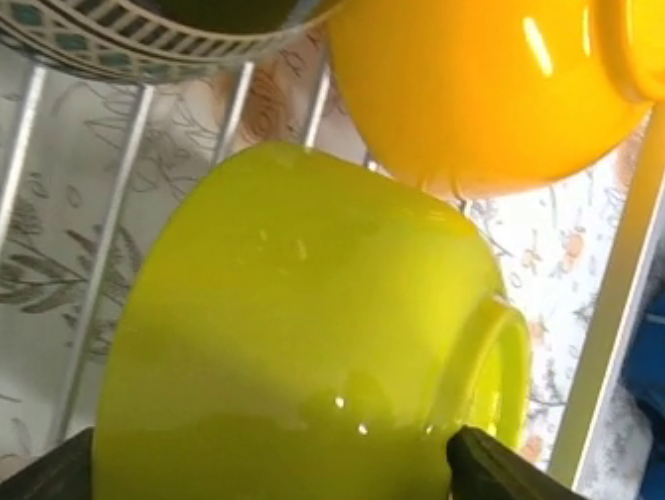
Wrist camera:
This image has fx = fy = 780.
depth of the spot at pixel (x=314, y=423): 4.7in
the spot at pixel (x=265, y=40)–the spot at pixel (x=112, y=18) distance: 1.1in
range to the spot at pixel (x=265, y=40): 5.5in
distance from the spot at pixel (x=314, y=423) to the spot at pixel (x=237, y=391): 0.5in
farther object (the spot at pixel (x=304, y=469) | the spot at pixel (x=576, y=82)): The spot at pixel (x=576, y=82)
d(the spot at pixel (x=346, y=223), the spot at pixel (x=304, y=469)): 1.7in
